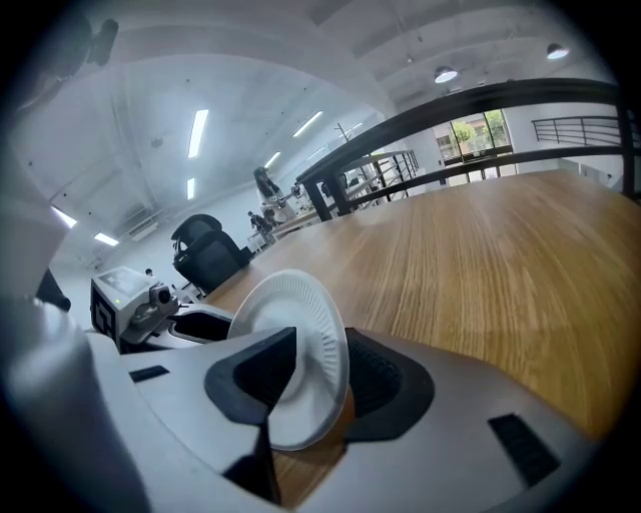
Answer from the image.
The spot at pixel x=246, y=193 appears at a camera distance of 5.6 m.
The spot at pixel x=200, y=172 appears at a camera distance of 3.7 m.
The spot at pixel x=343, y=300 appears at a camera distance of 0.2 m.
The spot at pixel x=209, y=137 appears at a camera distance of 2.8 m.
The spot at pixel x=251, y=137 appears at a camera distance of 3.9 m.
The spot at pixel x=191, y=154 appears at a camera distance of 2.1 m.
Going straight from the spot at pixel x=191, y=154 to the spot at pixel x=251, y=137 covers 2.5 m.
